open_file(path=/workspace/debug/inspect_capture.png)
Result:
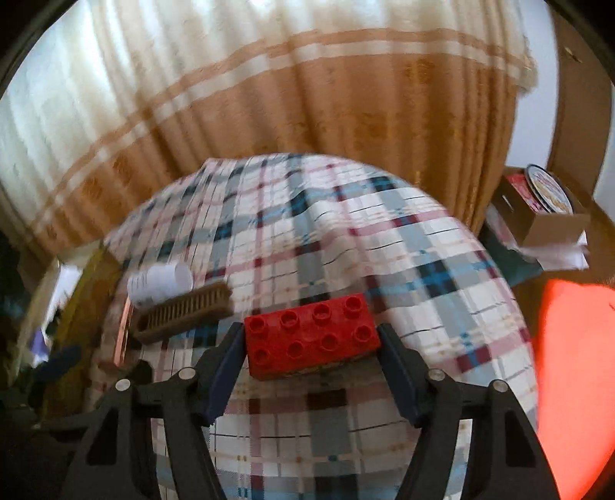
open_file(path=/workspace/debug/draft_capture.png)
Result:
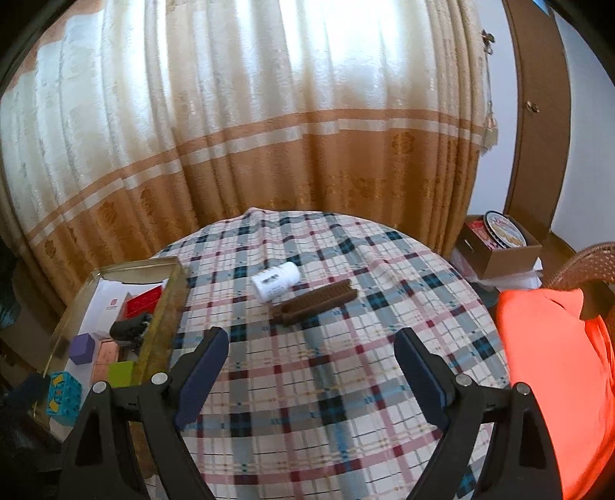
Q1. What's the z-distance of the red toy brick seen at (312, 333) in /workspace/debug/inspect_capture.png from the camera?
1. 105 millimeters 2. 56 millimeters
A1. 1

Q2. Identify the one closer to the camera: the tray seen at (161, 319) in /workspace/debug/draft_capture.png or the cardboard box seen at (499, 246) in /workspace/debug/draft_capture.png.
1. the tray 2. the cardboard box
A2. 1

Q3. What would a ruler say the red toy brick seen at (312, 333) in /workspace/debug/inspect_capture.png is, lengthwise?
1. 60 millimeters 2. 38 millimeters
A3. 1

